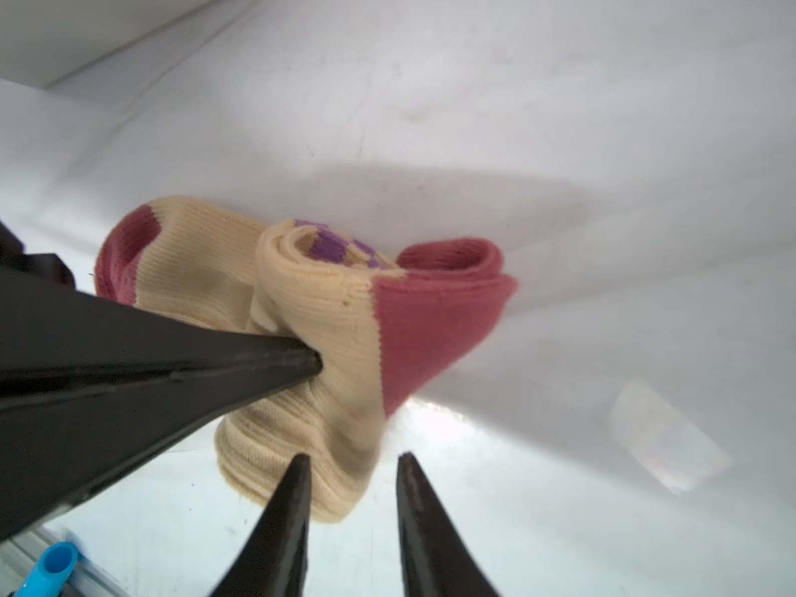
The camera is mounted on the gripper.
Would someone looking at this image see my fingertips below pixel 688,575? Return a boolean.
false
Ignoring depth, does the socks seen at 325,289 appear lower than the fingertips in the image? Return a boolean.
false
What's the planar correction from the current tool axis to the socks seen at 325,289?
left 0.5 cm and up 5.0 cm
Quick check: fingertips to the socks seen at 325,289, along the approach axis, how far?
~1.0 cm
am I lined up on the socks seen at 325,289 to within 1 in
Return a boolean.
false
